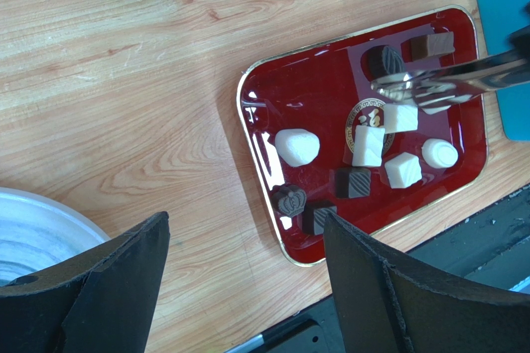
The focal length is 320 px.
1. If the white cube located at (401, 118) slid sideways at a constant speed, which way, left or right, would get it out of the photo later?
left
2. If the white cube located at (401, 118) must leave the photo by the nearest side, which way does it travel, right or left?
right
